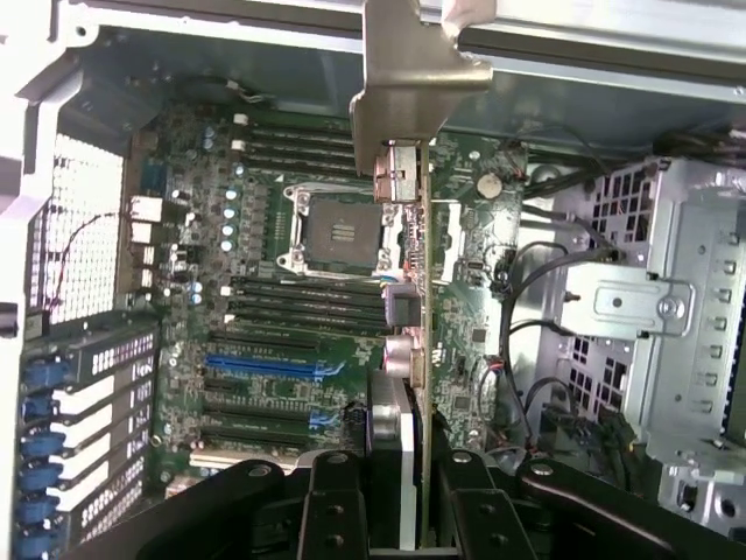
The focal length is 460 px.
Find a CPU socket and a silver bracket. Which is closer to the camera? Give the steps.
CPU socket: at (343, 233), depth: about 37.1 cm
Silver bracket: at (612, 300), depth: about 30.1 cm
Comparison: 30.1 < 37.1
Answer: silver bracket
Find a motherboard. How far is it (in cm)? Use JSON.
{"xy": [273, 251], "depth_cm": 37.3}
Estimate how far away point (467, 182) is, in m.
0.372
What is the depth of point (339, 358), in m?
0.380
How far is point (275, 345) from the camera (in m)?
0.371
